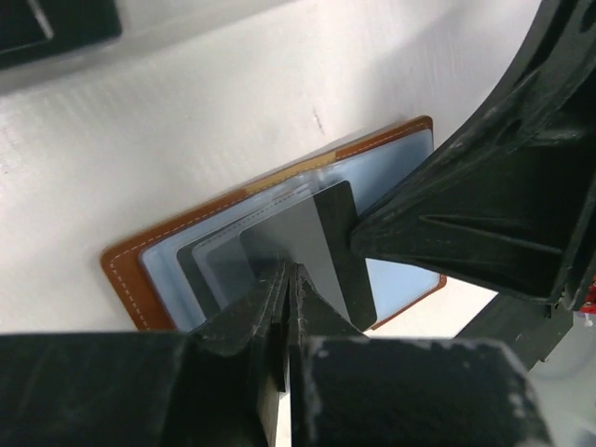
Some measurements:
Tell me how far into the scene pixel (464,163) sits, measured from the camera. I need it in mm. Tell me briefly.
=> Looks like 125 millimeters.
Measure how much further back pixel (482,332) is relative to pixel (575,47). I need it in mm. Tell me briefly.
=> Around 188 millimeters deeper.
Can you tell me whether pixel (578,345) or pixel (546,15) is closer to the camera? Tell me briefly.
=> Pixel (546,15) sits closer.
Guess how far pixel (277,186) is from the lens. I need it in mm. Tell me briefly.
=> 147 millimeters, roughly.
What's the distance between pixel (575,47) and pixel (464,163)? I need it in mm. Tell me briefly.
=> About 42 millimeters, straight-line.
